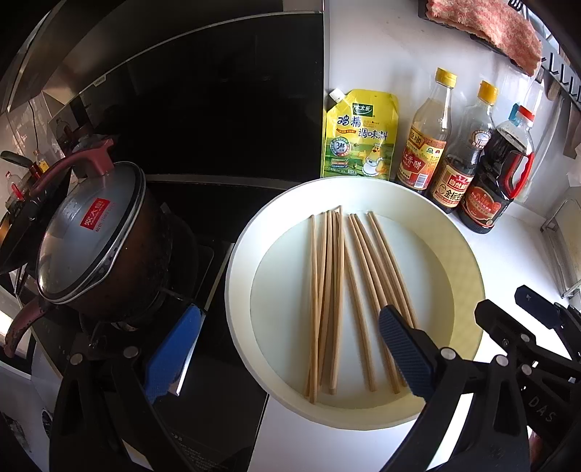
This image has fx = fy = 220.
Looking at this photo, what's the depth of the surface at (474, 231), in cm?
32.3cm
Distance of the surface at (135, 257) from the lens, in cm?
17.4cm
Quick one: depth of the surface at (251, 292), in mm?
256mm
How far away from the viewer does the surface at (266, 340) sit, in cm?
22.2cm
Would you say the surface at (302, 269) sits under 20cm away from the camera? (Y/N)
N
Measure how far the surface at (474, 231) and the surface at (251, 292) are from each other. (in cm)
41.7cm
